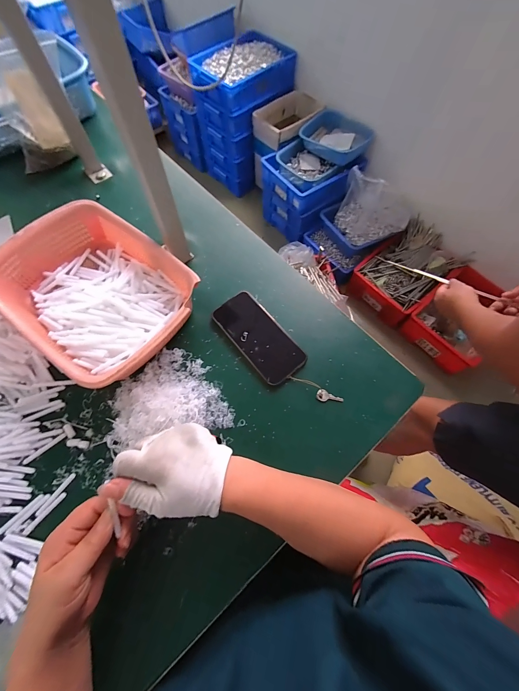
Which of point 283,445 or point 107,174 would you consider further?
point 107,174

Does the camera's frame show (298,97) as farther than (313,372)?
Yes

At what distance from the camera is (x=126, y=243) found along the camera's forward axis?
484 mm

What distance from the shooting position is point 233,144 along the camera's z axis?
50.32 inches

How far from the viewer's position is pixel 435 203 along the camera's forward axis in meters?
1.155

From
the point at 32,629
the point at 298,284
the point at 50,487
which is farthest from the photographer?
the point at 298,284

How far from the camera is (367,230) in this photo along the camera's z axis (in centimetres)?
120.4

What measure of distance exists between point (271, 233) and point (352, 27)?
1.252 metres

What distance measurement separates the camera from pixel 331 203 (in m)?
1.258

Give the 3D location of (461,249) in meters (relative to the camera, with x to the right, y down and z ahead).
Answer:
(0.850, -0.404, 1.162)

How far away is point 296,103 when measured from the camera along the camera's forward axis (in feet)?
4.299

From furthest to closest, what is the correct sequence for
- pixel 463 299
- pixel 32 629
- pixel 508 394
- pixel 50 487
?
pixel 508 394, pixel 463 299, pixel 50 487, pixel 32 629

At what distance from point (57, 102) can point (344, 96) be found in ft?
6.401

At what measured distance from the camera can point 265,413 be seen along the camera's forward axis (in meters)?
0.403

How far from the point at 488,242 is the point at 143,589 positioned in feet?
4.818

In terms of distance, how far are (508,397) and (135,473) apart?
1.322m

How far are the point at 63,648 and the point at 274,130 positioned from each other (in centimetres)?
155.4

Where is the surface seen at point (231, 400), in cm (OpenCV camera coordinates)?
(-4.0, 8.1, 40.7)

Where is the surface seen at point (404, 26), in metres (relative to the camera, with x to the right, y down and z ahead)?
(0.749, -1.655, 1.433)

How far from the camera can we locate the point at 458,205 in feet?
3.666

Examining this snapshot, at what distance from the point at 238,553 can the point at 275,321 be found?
317 mm

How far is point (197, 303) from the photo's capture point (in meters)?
0.469
